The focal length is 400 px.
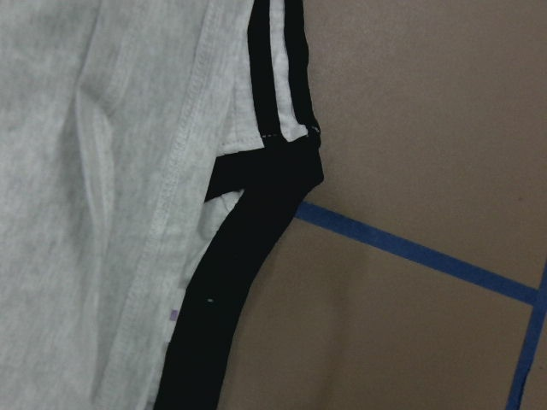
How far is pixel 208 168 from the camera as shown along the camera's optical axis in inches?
7.44

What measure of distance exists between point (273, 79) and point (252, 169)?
0.05 meters

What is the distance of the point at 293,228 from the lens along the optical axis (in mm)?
202

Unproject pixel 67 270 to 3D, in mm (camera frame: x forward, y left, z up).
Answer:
(174, 91, -29)

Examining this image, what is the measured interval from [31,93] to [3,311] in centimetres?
9.5

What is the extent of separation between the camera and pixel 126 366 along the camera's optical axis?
17.7cm

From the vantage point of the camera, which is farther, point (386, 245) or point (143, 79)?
point (386, 245)

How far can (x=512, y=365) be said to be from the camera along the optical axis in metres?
0.23

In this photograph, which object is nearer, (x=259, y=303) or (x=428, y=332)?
(x=259, y=303)

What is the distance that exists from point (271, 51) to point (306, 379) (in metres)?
0.17

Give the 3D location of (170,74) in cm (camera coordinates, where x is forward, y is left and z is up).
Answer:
(18.8, 4.9, 6.1)

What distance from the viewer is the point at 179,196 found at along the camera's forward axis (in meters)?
0.19

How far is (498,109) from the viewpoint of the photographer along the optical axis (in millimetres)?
232

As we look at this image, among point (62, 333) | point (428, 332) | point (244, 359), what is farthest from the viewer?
point (428, 332)

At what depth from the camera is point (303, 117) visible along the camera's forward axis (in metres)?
0.20

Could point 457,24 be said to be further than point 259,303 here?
Yes

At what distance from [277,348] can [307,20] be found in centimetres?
17.0

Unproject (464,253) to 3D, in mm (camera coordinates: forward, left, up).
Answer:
(224, -107, -28)

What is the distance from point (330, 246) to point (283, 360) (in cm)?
6.2

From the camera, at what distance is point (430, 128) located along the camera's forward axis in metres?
0.22

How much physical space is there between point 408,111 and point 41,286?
202 mm

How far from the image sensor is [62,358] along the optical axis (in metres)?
0.17

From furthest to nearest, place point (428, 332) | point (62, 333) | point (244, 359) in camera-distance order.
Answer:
point (428, 332), point (244, 359), point (62, 333)
